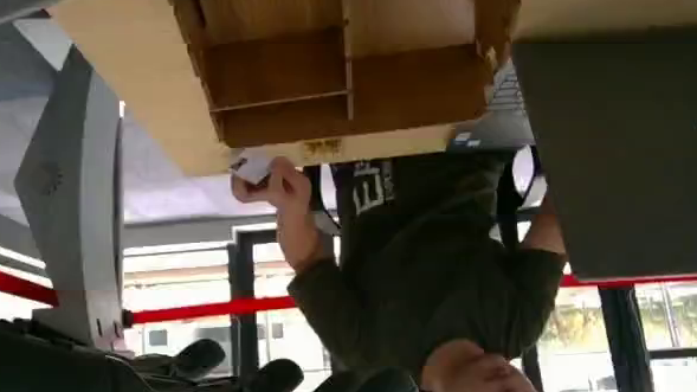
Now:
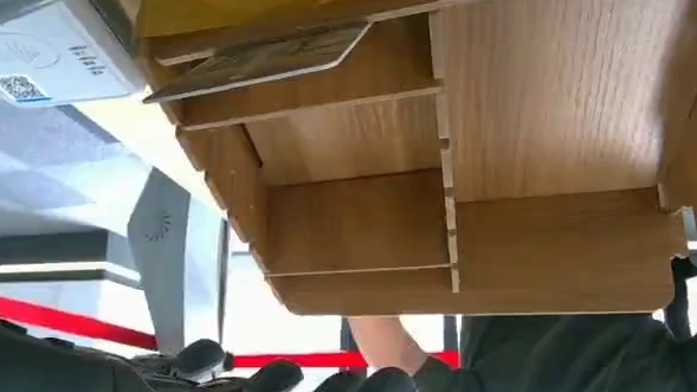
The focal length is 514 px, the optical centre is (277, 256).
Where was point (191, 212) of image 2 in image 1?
[83, 162]
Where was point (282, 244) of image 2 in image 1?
[222, 86]
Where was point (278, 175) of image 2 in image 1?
[217, 35]
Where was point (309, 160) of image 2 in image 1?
[240, 18]
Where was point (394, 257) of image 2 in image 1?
[307, 90]
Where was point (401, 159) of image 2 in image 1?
[310, 17]
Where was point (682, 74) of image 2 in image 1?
out of view
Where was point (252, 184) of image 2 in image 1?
[199, 35]
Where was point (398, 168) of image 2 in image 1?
[307, 26]
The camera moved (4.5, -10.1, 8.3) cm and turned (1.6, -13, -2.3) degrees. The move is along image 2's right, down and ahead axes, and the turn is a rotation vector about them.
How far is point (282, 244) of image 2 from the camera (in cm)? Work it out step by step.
Same point in image 1: (222, 86)
Lens distortion: small
Corrected for the turn = (222, 86) rotated by (-1.6, 13, 2.3) degrees = (346, 102)
Parallax in y = 102 − 244 = -142 px
Pixels from centre = 102 − 256 = -154 px
Depth = (focal length × move down − pixels from centre × move ahead) ÷ parallax = (514 × (-10.1) − (-154) × 8.3) ÷ (-142) = (-5191.4 − (-1278.2)) ÷ (-142) = -3913.2 ÷ (-142) = 27.6 cm
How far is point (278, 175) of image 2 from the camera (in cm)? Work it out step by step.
Same point in image 1: (217, 35)
Lens distortion: small
Corrected for the turn = (217, 35) rotated by (-1.6, 13, 2.3) degrees = (343, 52)
Parallax in y = 52 − 175 = -123 px
Pixels from centre = 52 − 256 = -204 px
Depth = (focal length × move down − pixels from centre × move ahead) ÷ parallax = (514 × (-10.1) − (-204) × 8.3) ÷ (-123) = (-5191.4 − (-1693.2)) ÷ (-123) = -3498.2 ÷ (-123) = 28.4 cm
